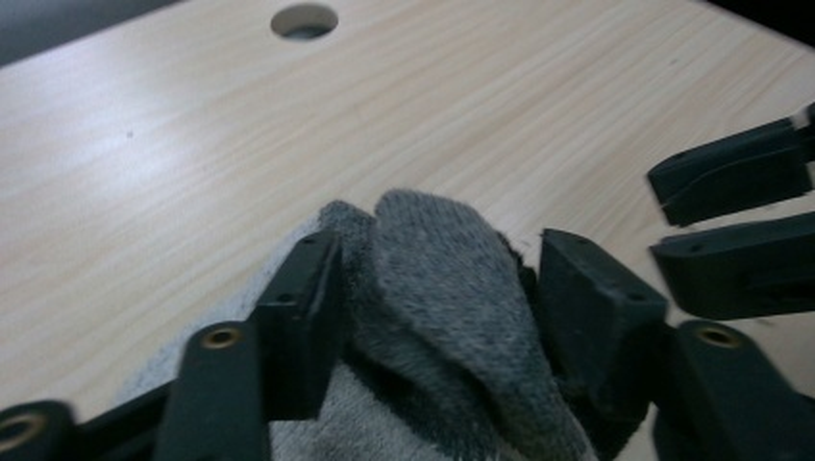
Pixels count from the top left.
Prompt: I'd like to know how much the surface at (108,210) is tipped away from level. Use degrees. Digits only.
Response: 0

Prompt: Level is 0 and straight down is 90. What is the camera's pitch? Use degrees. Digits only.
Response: 57

